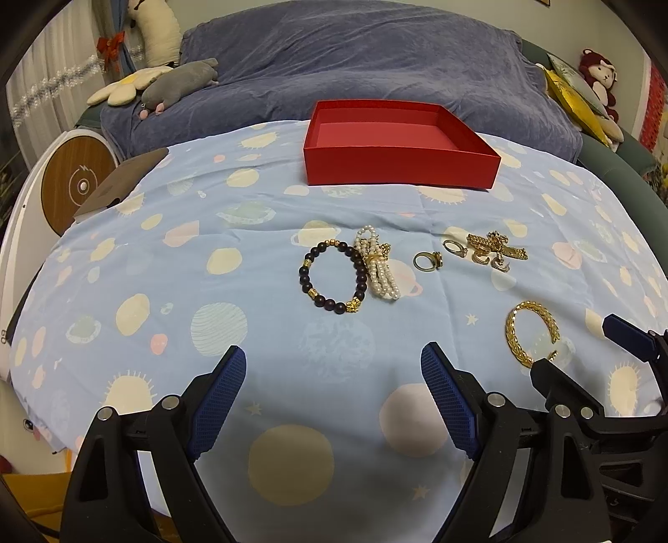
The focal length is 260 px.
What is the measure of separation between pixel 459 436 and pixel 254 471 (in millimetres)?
120

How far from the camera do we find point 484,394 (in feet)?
0.25

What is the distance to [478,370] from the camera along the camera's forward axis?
0.504 feet

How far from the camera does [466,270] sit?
0.21 m

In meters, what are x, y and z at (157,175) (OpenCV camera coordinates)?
(-0.321, -0.190, 0.357)

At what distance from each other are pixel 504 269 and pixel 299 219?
0.20 m

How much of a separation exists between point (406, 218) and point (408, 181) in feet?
0.26

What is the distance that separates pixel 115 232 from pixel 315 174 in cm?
30.1

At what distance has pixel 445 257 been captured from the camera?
8.51 inches

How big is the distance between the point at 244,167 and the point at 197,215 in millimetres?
109

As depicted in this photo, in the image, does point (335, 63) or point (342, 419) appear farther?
point (335, 63)

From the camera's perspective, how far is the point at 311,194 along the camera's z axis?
28.2 centimetres

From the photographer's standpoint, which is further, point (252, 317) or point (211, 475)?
point (252, 317)

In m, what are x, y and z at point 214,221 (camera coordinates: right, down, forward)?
(-0.133, -0.066, 0.258)

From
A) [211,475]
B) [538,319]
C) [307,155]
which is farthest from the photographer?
[307,155]

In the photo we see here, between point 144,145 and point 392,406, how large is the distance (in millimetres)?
1262

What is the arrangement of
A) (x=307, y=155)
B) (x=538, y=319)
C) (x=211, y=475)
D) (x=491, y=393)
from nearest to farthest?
(x=491, y=393) → (x=211, y=475) → (x=538, y=319) → (x=307, y=155)

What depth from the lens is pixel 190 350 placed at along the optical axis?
0.17 meters

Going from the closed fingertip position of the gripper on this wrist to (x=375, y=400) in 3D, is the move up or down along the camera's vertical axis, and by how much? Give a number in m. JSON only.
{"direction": "down", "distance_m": 0.039}

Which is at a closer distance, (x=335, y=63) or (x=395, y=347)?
(x=395, y=347)

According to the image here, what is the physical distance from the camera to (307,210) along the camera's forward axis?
0.25m

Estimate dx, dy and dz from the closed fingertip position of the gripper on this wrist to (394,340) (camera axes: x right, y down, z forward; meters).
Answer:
(0.041, 0.006, 0.041)

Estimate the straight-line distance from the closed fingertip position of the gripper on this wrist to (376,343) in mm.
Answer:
50

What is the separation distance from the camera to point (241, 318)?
0.19 m

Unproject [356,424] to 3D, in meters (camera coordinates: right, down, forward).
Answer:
(0.013, 0.086, 0.138)

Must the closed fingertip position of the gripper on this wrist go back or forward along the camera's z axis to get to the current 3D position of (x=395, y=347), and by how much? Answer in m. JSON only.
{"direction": "forward", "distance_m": 0.038}

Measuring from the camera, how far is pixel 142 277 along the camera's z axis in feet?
0.70
